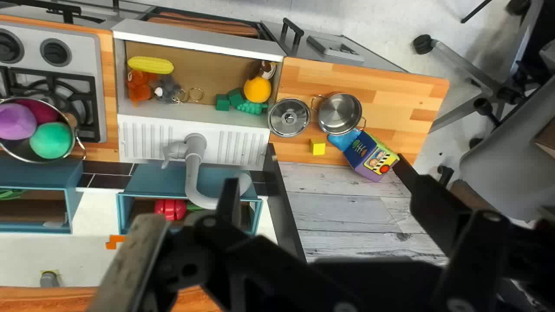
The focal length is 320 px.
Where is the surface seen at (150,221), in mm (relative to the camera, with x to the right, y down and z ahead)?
(-43, 22, 108)

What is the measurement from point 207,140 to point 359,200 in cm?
35.4

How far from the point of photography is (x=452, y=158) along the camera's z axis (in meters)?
1.701

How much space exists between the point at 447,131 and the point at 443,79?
1.009 m

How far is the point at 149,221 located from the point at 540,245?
137 mm

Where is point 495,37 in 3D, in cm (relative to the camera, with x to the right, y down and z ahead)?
(96.8, -52.9, 141.0)

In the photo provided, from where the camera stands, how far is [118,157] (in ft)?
2.218

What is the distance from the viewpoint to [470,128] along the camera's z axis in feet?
5.279

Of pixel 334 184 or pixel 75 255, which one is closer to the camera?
pixel 334 184

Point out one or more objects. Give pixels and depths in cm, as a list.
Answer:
- orange strip (47, 298): 35.1 cm

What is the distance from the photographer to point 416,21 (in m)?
1.330

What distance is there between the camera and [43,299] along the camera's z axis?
0.350 m

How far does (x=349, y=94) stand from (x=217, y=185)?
1.101 ft

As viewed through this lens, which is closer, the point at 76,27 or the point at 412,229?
the point at 76,27

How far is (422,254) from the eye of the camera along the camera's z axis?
23.10 inches

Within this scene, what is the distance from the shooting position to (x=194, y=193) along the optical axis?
21.02 inches

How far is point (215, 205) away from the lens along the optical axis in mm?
528

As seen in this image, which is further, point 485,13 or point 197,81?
point 485,13
